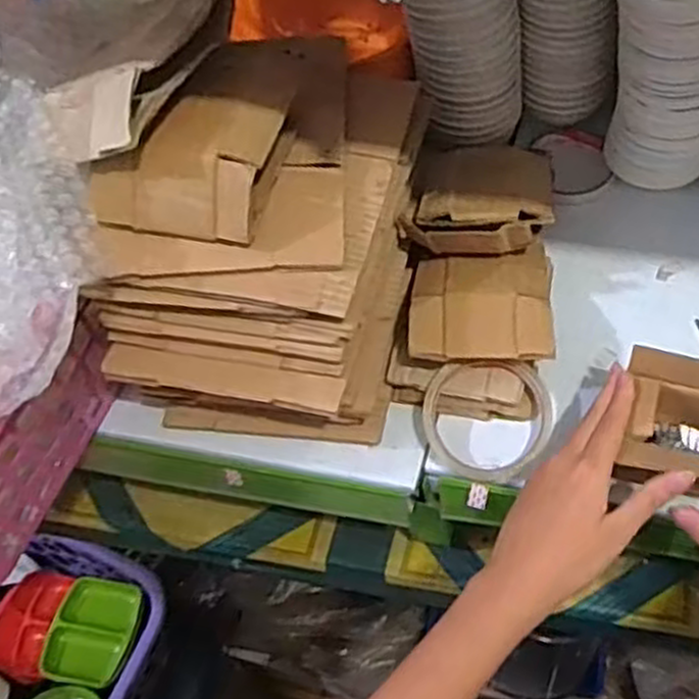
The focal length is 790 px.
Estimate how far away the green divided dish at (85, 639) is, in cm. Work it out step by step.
Endpoints: (108, 579), (75, 684)
True size: about 10.9 cm
Size in the image = sqrt((108 - 75)^2 + (684 - 579)^2) = 110 px
Depth = focal length * true size / size in the image = 790 * 10.9 / 110 = 78.3 cm
